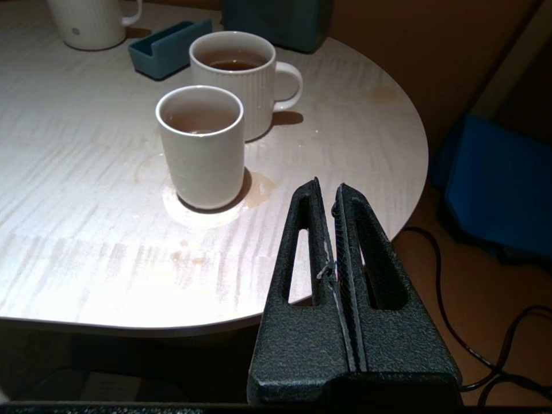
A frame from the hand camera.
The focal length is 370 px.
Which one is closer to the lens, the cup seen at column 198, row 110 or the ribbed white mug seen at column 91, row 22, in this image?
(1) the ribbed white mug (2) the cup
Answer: 2
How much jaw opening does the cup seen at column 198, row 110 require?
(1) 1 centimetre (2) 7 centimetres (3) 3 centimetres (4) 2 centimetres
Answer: 2
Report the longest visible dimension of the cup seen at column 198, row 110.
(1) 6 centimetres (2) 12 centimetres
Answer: 2
